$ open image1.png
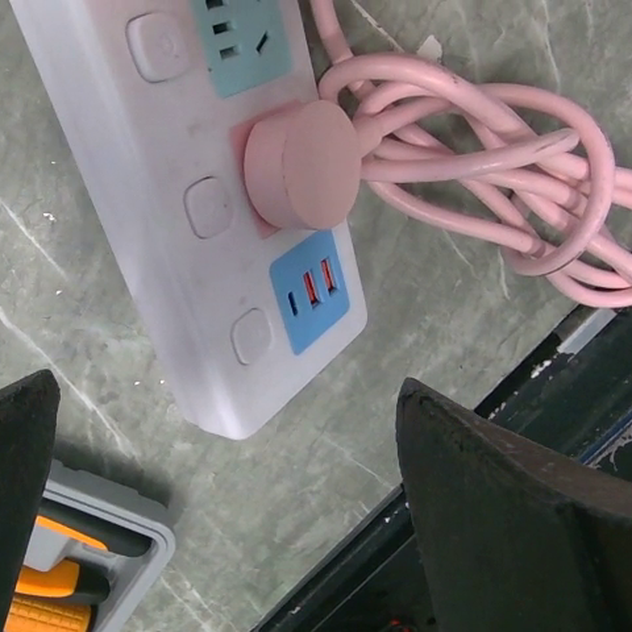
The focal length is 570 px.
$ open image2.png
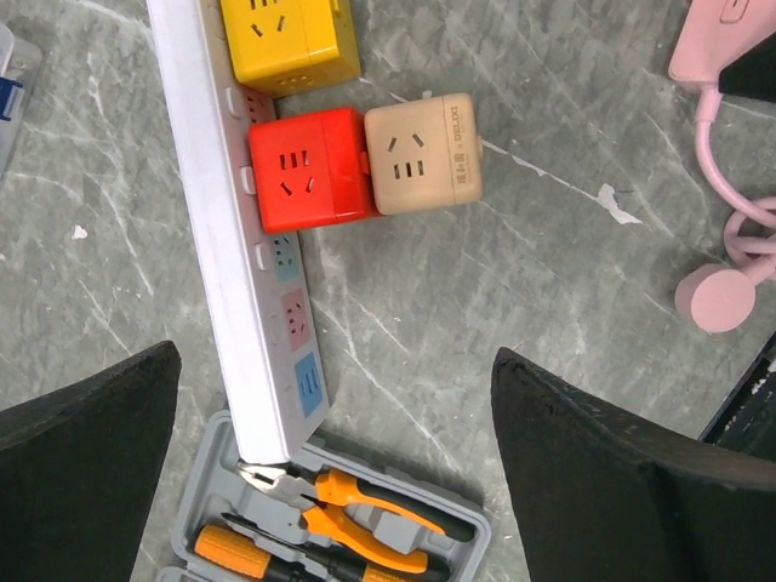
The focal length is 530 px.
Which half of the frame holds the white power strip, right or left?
Left
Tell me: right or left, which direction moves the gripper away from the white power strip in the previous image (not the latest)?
Right
